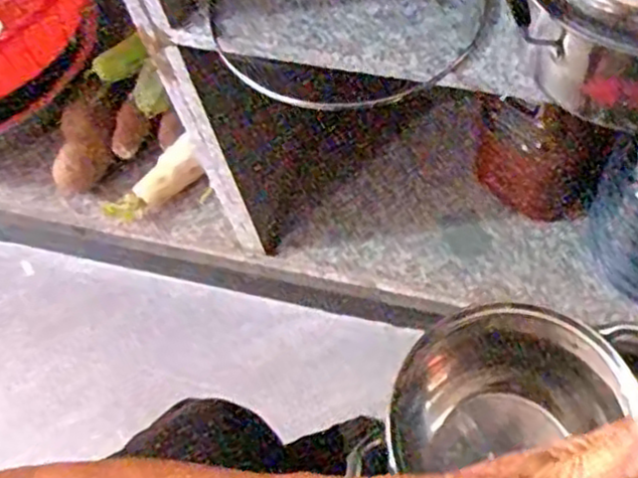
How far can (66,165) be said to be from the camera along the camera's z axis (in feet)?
2.949

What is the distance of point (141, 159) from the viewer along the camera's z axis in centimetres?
90.1

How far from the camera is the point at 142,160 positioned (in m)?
0.902

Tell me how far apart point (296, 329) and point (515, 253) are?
0.268m

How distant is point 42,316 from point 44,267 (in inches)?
2.42

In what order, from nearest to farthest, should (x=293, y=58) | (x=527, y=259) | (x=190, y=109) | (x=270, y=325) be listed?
1. (x=293, y=58)
2. (x=190, y=109)
3. (x=527, y=259)
4. (x=270, y=325)

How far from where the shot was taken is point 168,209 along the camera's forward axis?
0.888 metres

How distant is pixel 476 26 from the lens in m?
0.488

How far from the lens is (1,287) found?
3.193 feet

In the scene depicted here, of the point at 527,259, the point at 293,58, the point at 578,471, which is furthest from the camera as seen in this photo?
the point at 527,259

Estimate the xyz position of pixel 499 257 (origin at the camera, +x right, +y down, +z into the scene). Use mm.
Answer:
(203, 19, 793)

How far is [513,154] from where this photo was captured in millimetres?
790

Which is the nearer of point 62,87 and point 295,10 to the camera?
point 295,10

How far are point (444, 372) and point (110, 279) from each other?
430 mm

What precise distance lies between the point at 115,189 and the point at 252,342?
0.250m

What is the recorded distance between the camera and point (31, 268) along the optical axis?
970mm

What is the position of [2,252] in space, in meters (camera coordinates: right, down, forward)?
(-0.401, 0.011, 0.977)

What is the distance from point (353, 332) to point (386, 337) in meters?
0.039

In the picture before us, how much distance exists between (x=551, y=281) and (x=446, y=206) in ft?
0.489

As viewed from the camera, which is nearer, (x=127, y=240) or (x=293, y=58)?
(x=293, y=58)

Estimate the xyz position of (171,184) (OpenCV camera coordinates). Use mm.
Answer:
(-173, -68, 874)

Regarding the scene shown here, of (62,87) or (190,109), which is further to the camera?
(62,87)

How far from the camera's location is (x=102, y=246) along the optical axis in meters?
0.906
